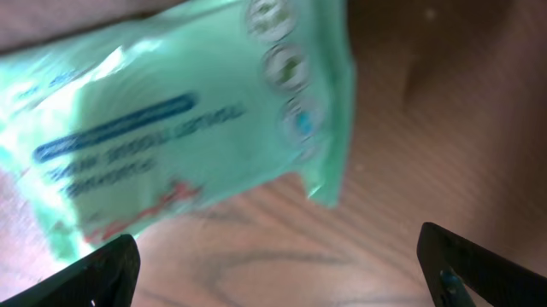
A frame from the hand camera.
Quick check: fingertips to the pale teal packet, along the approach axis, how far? 38 mm
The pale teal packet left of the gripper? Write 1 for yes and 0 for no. 1
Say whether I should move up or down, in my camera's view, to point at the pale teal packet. up
